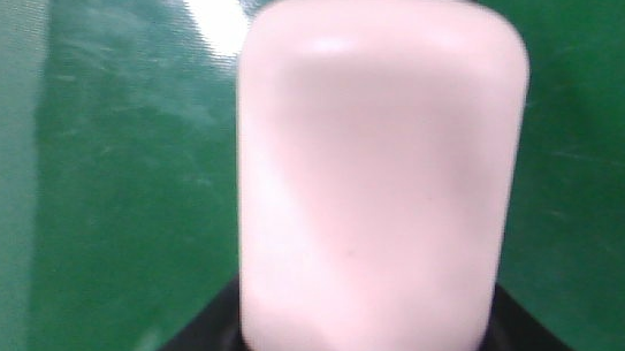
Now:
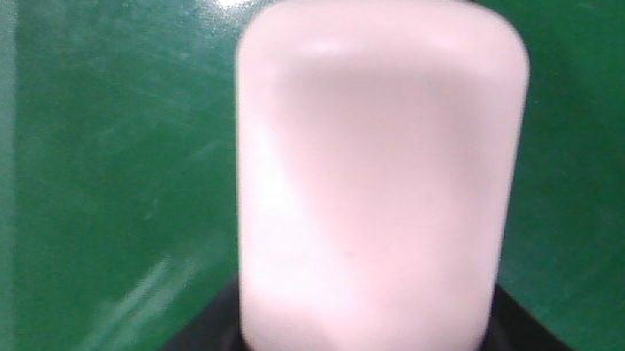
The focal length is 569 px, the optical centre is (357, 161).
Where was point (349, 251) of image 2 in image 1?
moved
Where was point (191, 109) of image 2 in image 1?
[192, 283]
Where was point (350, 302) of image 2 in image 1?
moved
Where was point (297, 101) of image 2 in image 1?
moved
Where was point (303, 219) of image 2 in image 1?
moved
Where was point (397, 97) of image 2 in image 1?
moved
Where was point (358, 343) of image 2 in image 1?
moved
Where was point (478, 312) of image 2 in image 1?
on the gripper
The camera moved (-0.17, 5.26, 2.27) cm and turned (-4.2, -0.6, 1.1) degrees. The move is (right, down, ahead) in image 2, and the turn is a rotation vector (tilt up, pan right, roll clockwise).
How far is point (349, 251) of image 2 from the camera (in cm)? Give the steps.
In image 1: it moved, so can't triangulate
Depth by eye ≈ 8.5 cm
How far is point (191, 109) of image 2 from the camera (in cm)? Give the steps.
In image 1: (192, 283)
Lens distortion: small
With the camera's turn undone = (192, 283) rotated by (4.2, 0.6, -1.1) degrees = (202, 243)
Shift in y = 243 - 109 = 134 px
Pixels from centre = 243 - 161 = 82 px
Depth = (focal length · move down - pixels from centre · move ahead) / shift = (569 · 5.26 - 82 · 2.27) / 134 = (2992.94 - 186.14) / 134 = 2806.8 / 134 = 20.9 cm
